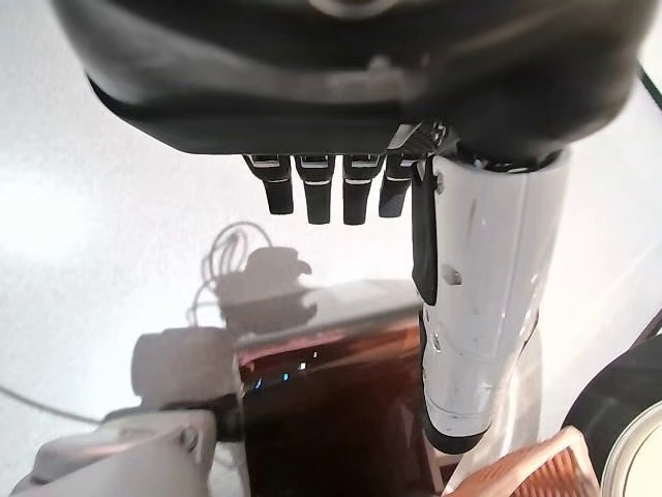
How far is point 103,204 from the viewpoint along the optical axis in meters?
0.532

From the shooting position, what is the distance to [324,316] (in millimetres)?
593

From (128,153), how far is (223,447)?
1.619ft

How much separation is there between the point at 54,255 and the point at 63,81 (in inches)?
11.98

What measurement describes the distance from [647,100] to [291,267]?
55.23 inches

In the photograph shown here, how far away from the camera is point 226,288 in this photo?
21.90 inches

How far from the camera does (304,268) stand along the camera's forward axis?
0.606 m

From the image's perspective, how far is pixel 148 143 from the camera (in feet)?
1.906

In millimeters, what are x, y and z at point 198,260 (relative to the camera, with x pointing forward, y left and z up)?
(554, 234, -27)

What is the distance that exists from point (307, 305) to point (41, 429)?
391 mm

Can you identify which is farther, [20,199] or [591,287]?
[591,287]

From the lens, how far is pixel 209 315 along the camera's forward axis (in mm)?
537

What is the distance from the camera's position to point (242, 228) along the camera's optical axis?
1.942 feet

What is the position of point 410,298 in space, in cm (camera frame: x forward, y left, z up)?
(64.8, -13.6, -10.6)

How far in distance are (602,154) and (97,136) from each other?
1269 mm

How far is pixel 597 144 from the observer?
1.004 metres

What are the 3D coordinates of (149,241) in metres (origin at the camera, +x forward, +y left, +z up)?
(0.538, 0.305, 0.004)

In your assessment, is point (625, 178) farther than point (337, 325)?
Yes

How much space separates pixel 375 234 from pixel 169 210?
1.229ft

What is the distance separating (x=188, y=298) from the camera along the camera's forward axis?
1.753ft

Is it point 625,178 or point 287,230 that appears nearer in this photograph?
point 287,230
